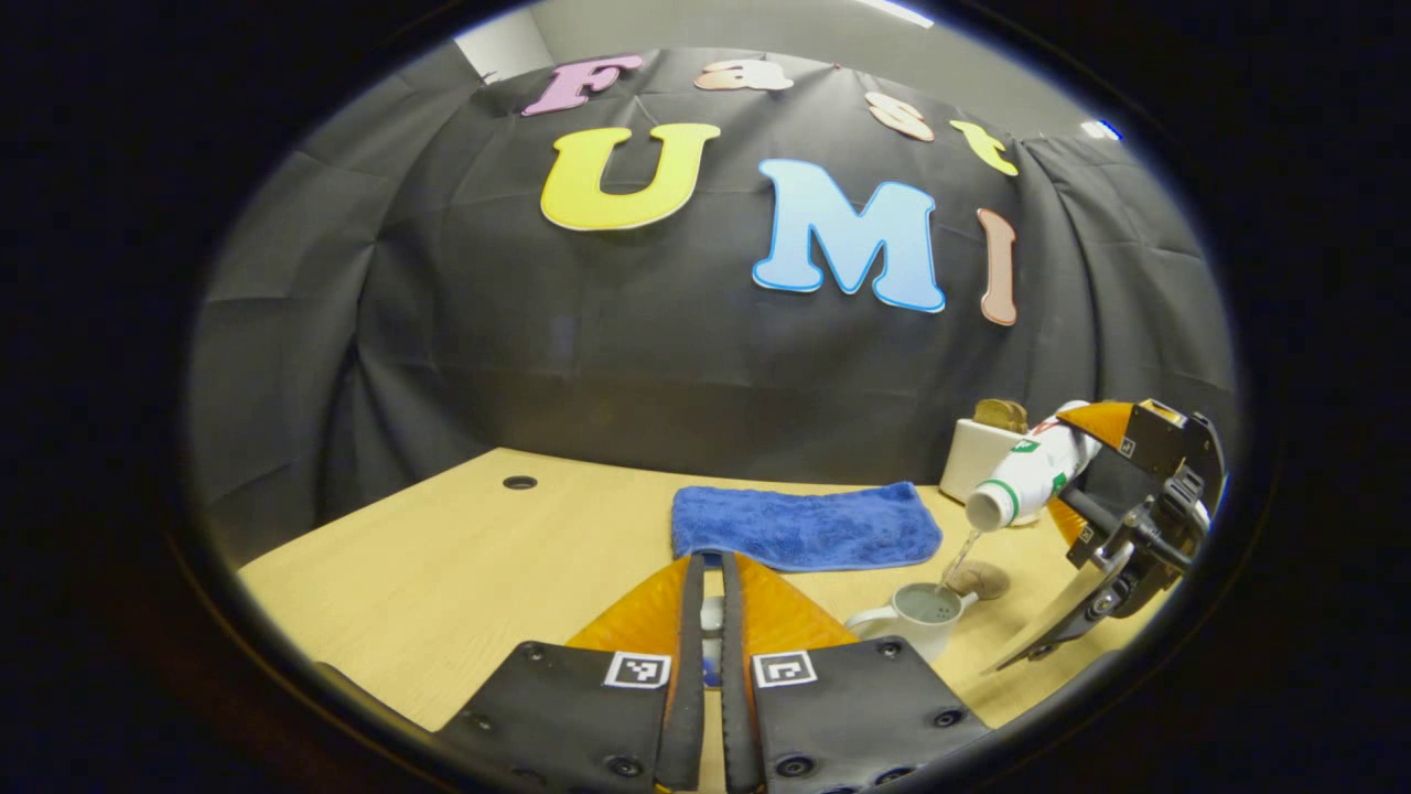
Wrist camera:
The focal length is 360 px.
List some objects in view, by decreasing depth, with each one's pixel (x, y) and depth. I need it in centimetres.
- blue letter M: [808, 202]; 57.8 cm
- yellow letter U: [572, 196]; 53.3 cm
- blue towel: [889, 526]; 42.1 cm
- white mug: [925, 614]; 20.2 cm

